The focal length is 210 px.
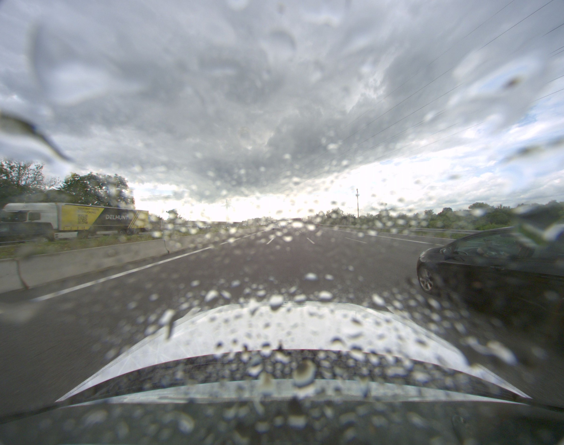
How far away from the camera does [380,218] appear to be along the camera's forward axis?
47.7m

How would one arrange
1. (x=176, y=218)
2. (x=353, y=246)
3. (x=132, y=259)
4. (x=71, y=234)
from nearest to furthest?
1. (x=132, y=259)
2. (x=353, y=246)
3. (x=71, y=234)
4. (x=176, y=218)

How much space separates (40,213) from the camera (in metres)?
20.4

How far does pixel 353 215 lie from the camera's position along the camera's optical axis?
242ft

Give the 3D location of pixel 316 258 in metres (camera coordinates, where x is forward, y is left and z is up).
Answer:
(9.18, -1.31, -1.59)

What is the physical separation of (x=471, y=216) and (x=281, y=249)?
3712cm

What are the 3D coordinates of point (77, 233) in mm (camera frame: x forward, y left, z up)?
(23905, 23619, -1330)

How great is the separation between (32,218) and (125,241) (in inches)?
826

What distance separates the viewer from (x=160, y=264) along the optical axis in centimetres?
843

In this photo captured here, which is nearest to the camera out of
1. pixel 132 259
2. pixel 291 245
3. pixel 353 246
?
pixel 132 259

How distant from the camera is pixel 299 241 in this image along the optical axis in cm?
1777

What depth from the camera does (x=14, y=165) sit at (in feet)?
101

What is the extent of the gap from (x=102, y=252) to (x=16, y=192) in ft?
130

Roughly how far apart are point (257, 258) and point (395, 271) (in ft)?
17.4

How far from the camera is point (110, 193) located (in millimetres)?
48063

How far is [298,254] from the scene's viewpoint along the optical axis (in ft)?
33.6

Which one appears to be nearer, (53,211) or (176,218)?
(53,211)

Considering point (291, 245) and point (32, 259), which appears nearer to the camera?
point (32, 259)

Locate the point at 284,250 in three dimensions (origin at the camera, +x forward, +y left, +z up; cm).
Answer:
(1189, 5, -163)

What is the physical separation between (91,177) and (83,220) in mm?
26927

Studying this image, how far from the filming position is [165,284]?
18.2 ft

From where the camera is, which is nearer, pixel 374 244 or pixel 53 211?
pixel 374 244

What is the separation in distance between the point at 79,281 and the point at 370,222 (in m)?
55.8
